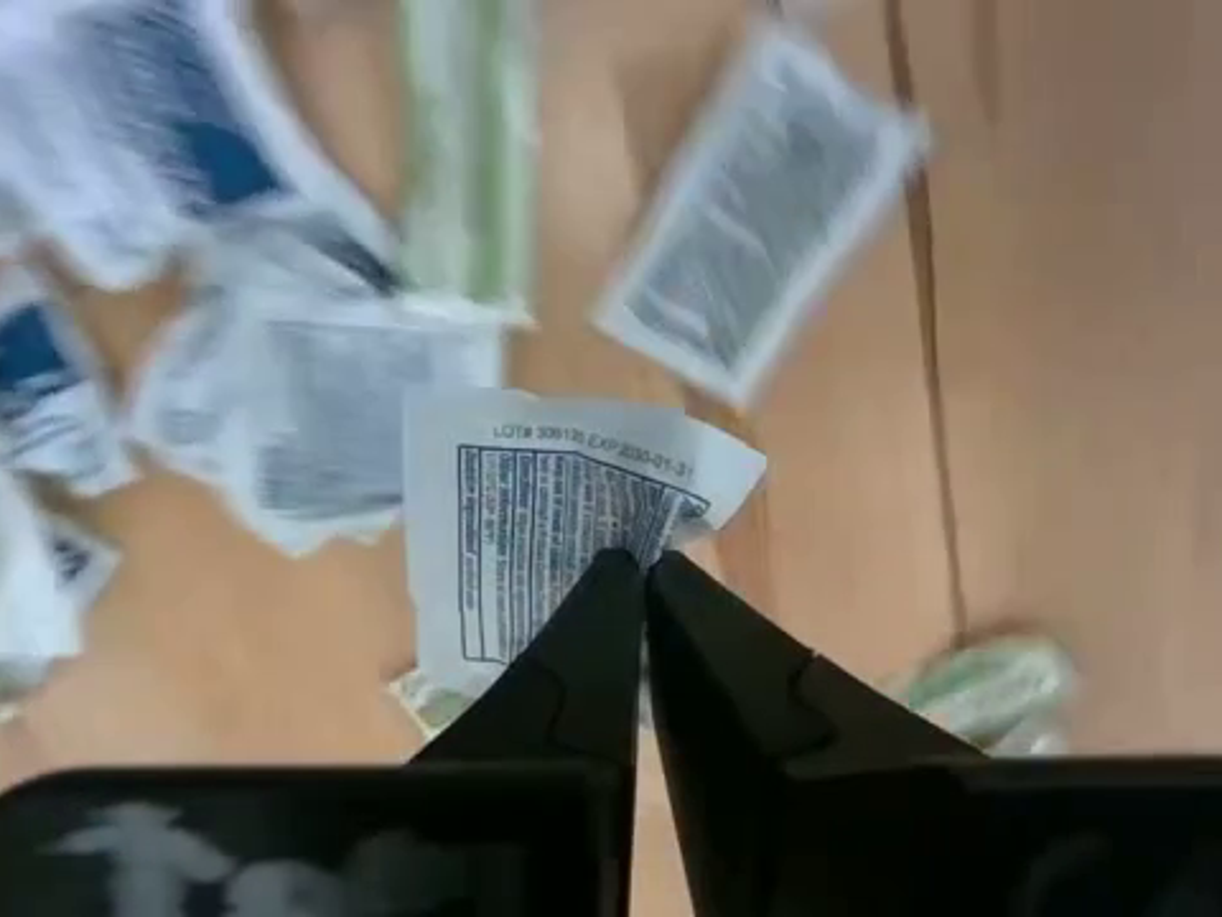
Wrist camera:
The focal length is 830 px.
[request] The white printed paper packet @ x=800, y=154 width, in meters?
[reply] Close to 0.035 m.
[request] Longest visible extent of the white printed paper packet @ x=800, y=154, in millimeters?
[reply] My estimate is 56 mm.
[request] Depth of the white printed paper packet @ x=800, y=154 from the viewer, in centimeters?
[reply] The depth is 13.9 cm.
